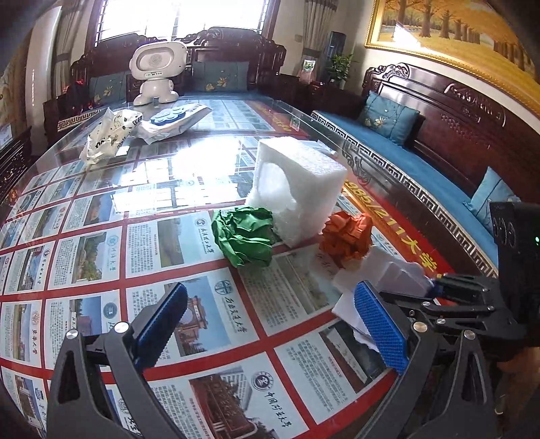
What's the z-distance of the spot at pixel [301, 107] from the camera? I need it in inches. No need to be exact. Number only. 56
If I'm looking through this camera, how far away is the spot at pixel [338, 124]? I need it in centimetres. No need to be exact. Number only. 114
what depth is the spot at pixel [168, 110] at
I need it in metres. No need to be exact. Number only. 0.40
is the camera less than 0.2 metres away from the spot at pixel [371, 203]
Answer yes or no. No
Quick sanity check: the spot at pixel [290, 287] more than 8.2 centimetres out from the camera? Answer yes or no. Yes
